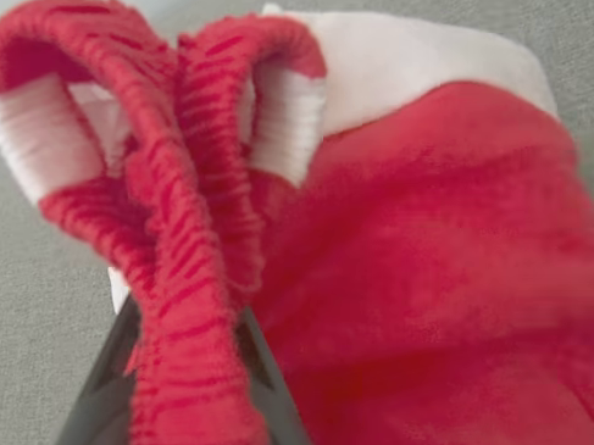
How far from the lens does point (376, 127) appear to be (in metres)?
0.16

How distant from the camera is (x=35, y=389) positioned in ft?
0.87

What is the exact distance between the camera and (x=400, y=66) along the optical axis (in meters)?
0.16

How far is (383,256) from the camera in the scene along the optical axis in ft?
0.49

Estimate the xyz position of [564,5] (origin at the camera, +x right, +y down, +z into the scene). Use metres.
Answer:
(0.086, -0.071, 0.217)

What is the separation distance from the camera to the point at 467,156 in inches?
6.24

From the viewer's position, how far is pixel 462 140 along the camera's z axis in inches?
6.26

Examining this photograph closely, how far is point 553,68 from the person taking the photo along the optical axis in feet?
0.68

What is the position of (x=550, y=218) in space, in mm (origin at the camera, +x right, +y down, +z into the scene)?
(62, 0, 159)

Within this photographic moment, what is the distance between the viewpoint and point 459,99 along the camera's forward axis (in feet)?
0.53

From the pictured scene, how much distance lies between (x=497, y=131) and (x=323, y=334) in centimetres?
6.8

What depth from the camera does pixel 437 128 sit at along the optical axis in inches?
6.27

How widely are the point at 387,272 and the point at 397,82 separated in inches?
1.99

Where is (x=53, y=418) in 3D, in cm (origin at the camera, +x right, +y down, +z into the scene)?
(-11.1, 8.9, 25.2)
